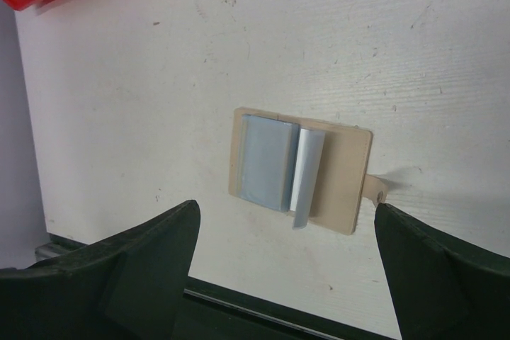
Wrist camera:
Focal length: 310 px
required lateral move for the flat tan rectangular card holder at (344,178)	right
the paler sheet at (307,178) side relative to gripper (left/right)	right
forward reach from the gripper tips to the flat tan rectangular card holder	11 centimeters
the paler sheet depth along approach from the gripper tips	11 centimeters
